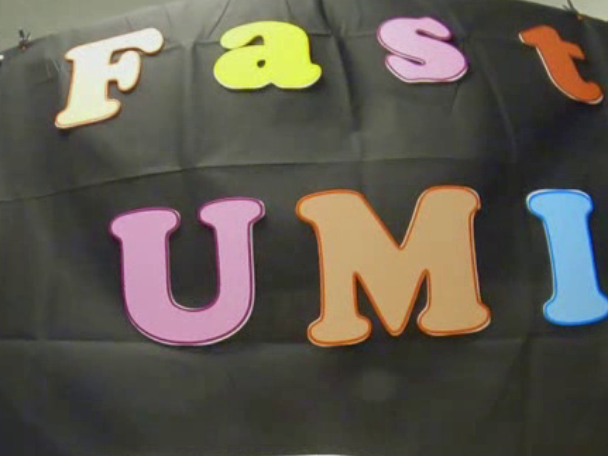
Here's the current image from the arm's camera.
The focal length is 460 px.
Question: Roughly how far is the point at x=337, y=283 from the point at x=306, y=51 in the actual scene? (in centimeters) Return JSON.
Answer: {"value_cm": 58.3}

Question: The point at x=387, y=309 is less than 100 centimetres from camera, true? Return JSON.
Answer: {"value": true}

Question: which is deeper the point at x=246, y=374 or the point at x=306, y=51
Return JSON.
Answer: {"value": "point at x=306, y=51"}

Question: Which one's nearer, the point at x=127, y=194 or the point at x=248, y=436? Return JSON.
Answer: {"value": "point at x=248, y=436"}

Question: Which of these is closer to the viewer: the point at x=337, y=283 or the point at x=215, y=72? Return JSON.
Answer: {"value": "point at x=337, y=283"}

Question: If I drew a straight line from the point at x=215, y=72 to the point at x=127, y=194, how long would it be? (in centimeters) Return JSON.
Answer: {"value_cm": 36.2}

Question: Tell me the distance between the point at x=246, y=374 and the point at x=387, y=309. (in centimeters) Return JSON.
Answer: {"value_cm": 27.6}

